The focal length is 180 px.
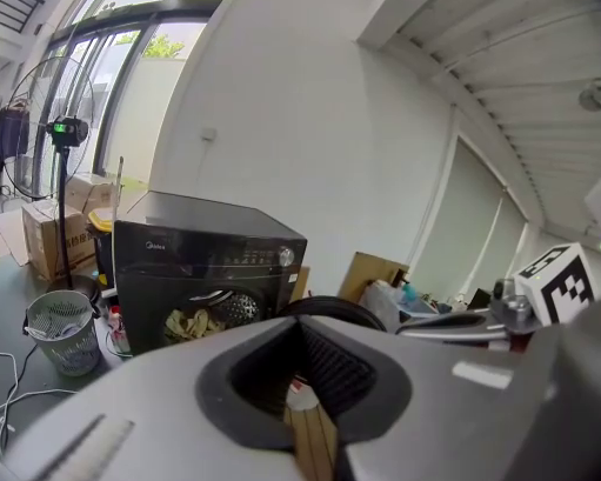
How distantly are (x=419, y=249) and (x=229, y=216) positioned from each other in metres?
1.672

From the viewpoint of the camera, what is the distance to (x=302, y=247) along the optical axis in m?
0.642

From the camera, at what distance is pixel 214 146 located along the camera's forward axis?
1.035m

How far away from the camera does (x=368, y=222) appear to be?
1.385 meters

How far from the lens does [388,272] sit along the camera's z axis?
1.522 metres

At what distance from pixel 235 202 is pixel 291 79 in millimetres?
974

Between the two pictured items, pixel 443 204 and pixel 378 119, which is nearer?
pixel 378 119

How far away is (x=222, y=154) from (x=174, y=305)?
3.332ft

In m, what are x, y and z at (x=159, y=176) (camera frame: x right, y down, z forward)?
(-1.001, -0.448, 1.006)

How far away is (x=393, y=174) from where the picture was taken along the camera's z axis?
130.6cm

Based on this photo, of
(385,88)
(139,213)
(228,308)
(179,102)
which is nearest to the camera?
(139,213)

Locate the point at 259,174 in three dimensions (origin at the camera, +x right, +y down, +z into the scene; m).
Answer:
(-0.279, -0.451, 1.144)

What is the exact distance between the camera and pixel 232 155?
1077 millimetres

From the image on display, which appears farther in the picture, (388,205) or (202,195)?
(388,205)

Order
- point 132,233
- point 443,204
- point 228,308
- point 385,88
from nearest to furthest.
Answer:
point 132,233 → point 228,308 → point 385,88 → point 443,204

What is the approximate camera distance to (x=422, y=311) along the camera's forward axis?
1.258 meters

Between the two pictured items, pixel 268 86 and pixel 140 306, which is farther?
pixel 268 86

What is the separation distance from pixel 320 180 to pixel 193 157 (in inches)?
35.82

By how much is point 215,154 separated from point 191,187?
28.8cm

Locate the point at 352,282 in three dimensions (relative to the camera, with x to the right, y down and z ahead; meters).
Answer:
(0.452, 0.371, 1.506)

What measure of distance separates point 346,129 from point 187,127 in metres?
1.129

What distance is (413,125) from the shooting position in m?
1.211

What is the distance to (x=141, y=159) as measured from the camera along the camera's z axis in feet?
3.929
